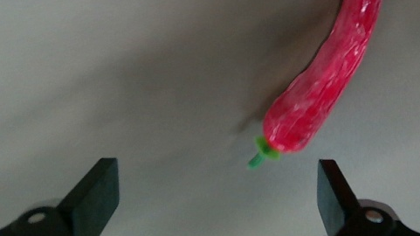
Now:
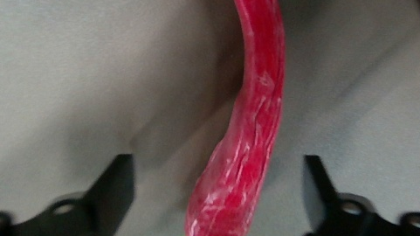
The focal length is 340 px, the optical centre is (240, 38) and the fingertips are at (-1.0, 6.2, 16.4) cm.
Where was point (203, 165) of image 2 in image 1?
[282, 89]
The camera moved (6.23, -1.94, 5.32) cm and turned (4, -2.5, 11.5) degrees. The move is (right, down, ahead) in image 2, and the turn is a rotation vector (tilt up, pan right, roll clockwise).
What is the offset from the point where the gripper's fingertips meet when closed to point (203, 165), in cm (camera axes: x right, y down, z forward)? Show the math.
Same point in image 1: (282, 89)
Lens distortion: small
With the camera's turn undone = (282, 89) rotated by (-4, 2.5, -11.5) degrees = (310, 103)
Disparity in x = 310 - 203 = 107 px
Pixels from centre = 310 - 240 = 70 px
Depth = (focal length · move right - pixels from centre · move ahead) / disparity = (340 · 6.23 - 70 · 5.32) / 107 = (2118.2 - 372.4) / 107 = 1745.8 / 107 = 16.3 cm
Right of the camera = (x - centre x) · depth / focal length = (203 - 240) · 16.3 / 340 = -1.8 cm
Down from the camera = (y - centre y) · depth / focal length = (165 - 38) · 16.3 / 340 = 6.1 cm
From the fingertips = (right, down, depth) - fingertips = (-1.8, 6.1, 16.3) - (-1.0, 6.2, 16.4) = (-0.8, -0.1, -0.1) cm
Would closing now pinch that exact spot? yes
